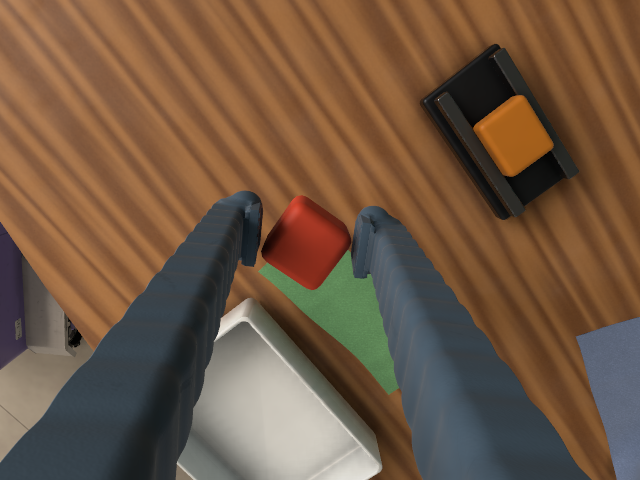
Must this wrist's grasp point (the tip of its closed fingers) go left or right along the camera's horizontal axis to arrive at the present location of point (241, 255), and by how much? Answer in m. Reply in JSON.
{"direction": "left", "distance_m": 0.042}

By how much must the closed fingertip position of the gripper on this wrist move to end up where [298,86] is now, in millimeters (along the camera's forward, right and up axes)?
(80, -11, 135)

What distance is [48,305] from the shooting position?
107.2cm

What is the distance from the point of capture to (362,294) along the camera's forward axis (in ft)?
1.426

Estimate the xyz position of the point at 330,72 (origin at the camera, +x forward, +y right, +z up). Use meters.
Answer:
(0.380, 0.009, 0.151)

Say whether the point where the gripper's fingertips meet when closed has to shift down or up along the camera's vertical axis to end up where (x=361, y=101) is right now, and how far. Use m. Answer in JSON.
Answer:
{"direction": "up", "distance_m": 0.122}

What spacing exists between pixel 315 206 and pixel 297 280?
5.5 centimetres

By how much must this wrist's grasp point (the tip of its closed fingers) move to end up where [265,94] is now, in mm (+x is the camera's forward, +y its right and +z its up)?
(80, -41, 128)

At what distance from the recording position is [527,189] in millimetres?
394

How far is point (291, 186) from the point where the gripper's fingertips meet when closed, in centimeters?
11.4

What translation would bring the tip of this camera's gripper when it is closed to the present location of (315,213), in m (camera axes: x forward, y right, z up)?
(-0.018, 0.006, 0.013)

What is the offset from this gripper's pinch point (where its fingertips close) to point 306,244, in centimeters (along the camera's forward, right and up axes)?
(-1.7, 0.0, -0.8)

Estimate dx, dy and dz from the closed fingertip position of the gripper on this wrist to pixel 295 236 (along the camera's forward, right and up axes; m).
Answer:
(-0.018, -0.008, -0.003)

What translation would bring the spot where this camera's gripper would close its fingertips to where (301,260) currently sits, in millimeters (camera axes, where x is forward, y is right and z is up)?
(-14, -4, -19)

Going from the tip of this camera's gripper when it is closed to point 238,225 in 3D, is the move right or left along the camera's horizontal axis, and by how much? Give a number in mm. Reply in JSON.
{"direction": "left", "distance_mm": 38}

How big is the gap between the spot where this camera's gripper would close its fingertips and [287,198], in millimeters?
113

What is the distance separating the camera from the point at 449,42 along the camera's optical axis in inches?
14.83

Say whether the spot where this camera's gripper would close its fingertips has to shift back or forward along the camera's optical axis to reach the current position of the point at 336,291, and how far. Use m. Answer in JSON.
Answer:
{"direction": "forward", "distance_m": 0.130}

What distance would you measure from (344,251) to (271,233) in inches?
2.07

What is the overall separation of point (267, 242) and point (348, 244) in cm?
5.6
